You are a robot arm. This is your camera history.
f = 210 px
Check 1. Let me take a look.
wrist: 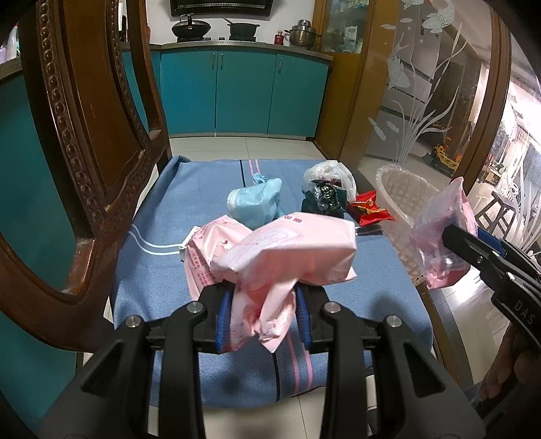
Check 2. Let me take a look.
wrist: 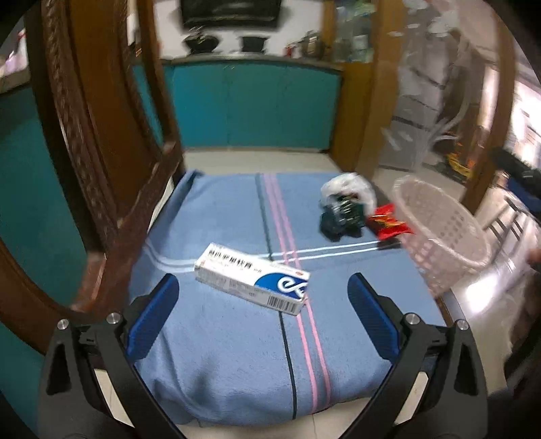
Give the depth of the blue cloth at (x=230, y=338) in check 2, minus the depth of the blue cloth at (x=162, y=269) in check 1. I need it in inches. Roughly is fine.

-2 inches

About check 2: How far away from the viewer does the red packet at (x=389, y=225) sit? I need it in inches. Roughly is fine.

11 inches

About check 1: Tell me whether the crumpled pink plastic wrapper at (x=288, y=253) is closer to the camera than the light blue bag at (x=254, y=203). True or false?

true

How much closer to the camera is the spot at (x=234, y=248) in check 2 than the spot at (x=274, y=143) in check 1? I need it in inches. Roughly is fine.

51 inches

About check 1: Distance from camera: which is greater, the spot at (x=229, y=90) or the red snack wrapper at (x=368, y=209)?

the spot at (x=229, y=90)

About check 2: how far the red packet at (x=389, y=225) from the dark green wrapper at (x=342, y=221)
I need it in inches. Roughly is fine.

3 inches

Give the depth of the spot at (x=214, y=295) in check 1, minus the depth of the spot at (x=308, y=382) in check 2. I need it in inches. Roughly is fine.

-3 inches

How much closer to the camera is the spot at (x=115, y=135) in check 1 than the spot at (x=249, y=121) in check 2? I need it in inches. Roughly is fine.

51 inches

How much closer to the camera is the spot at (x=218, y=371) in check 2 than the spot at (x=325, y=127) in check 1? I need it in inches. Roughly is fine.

54 inches

